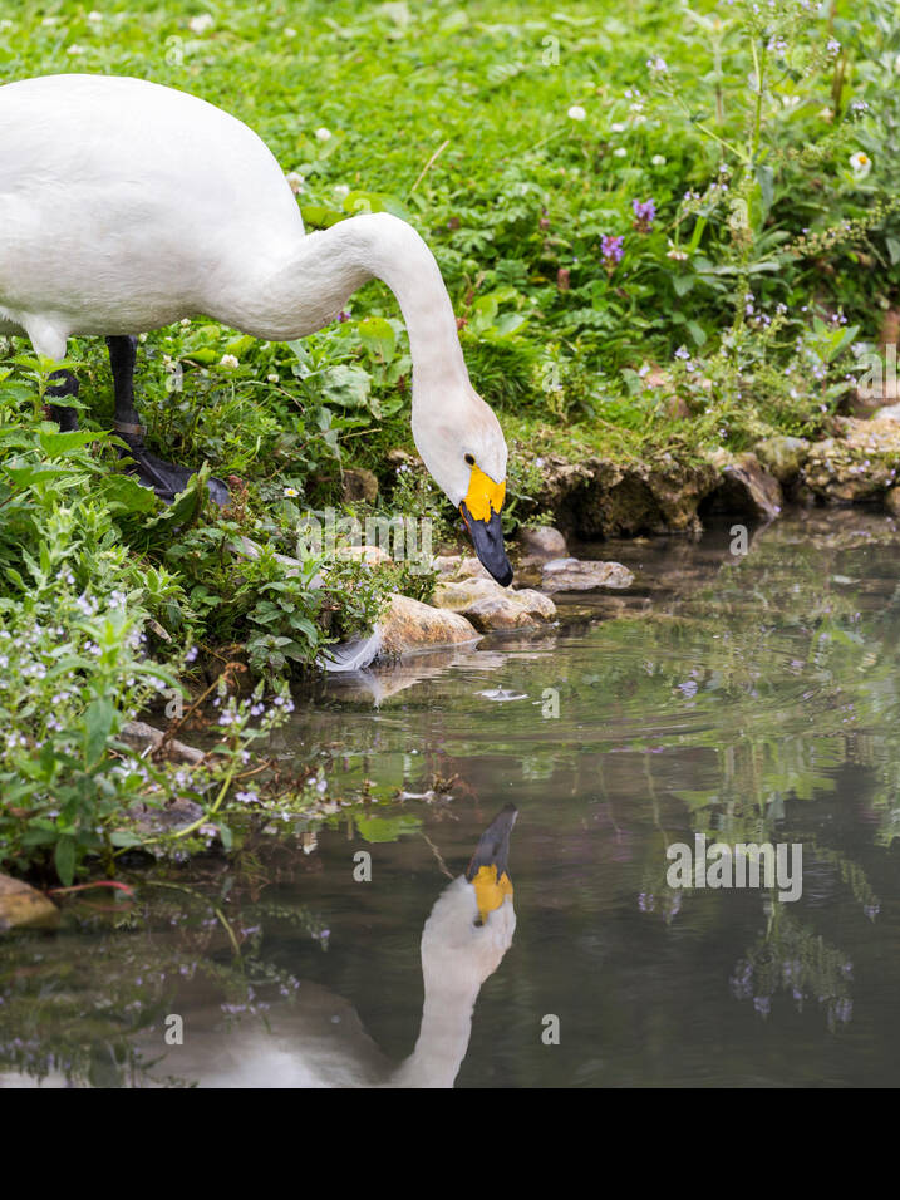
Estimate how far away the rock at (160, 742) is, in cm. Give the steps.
Edge pixels: (122, 727), (198, 764)
True size ≈ 22.5 cm
Size in pixels = √((198 - 122)² + (764 - 727)²) = 85 px
Focal length ≈ 1950 px
Distance from the camera = focal length · true size / size in pixels = 1950 · 22.5 / 85 = 516.2 cm
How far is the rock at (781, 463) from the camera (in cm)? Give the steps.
Edge pixels: (753, 449), (810, 449)
True size ≈ 25.7 cm
Size in pixels = 810 - 753 = 57 px
Distance from the camera = focal length · true size / size in pixels = 1950 · 25.7 / 57 = 879.2 cm
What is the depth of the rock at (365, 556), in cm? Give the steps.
Edge pixels: (332, 554), (391, 558)
True size ≈ 20.3 cm
Size in pixels = √((391 - 332)² + (558 - 554)²) = 59 px
Distance from the camera = focal length · true size / size in pixels = 1950 · 20.3 / 59 = 670.9 cm
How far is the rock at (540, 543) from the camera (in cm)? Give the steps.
Edge pixels: (520, 543), (566, 543)
True size ≈ 18.8 cm
Size in pixels = 566 - 520 = 46 px
Distance from the camera = focal length · true size / size in pixels = 1950 · 18.8 / 46 = 797.0 cm
